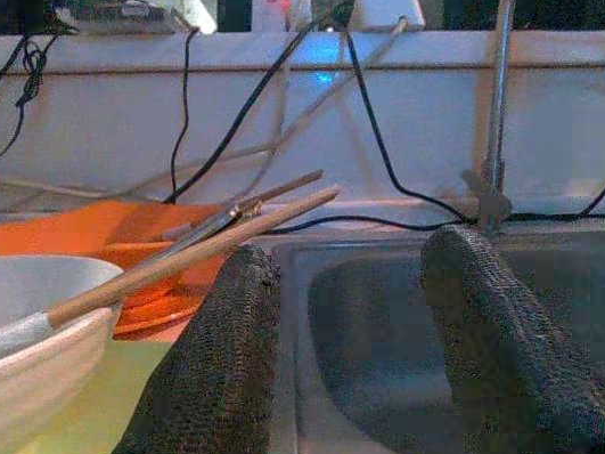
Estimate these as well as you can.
When the spot at pixel (223, 119) and the spot at pixel (260, 308) are compared by distance to the camera, the closer is the spot at pixel (260, 308).
The camera sees the spot at pixel (473, 49) at a depth of 514mm.
The distance from the camera to the spot at pixel (528, 108) is 546mm.
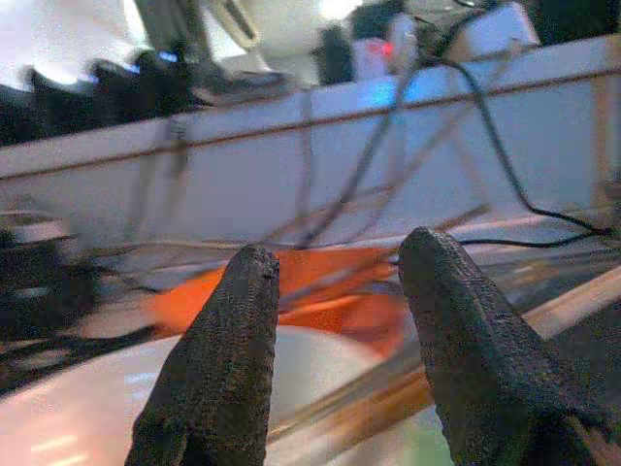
When the spot at pixel (224, 309) and the spot at pixel (240, 158) are compared by distance to the camera, the closer is the spot at pixel (224, 309).
The camera sees the spot at pixel (588, 100) at a depth of 449mm.
The distance from the camera to the spot at pixel (370, 59) is 512mm.
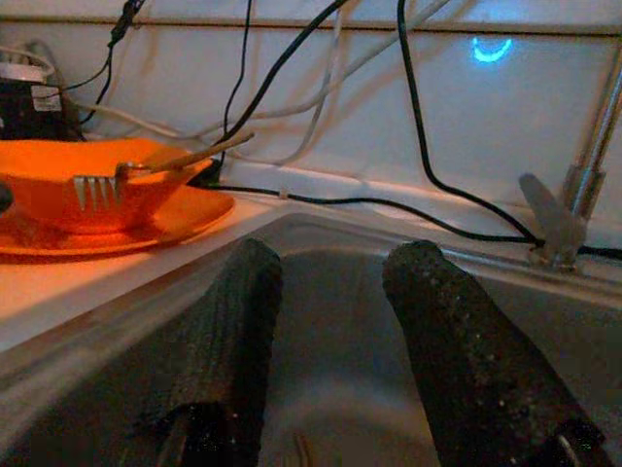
When the spot at pixel (416, 180) and the spot at pixel (120, 320) are compared by distance to the camera, the closer is the spot at pixel (120, 320).
The camera sees the spot at pixel (16, 331) at a depth of 194mm.
The distance from the camera to the spot at pixel (88, 358) is 183mm.
